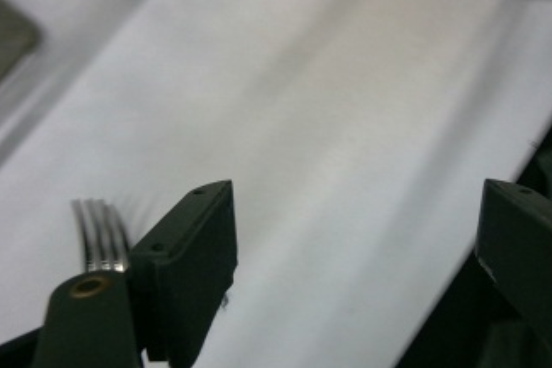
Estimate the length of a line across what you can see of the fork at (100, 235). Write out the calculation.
Real span ≈ 1.9 cm
Endpoints: (84, 239), (124, 230)
Span in pixels = √((124 - 84)² + (239 - 230)²) = 41 px
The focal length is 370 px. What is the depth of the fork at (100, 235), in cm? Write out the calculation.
Distance = focal length · real span / span in pixels = 370 · 1.9 / 41 = 17.1 cm
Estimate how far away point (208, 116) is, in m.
0.193
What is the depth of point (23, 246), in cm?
17.7
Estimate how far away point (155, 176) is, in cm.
18.7
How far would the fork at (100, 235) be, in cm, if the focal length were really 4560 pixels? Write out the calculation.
Distance = focal length · real span / span in pixels = 4560 · 1.9 / 41 = 211.3 cm
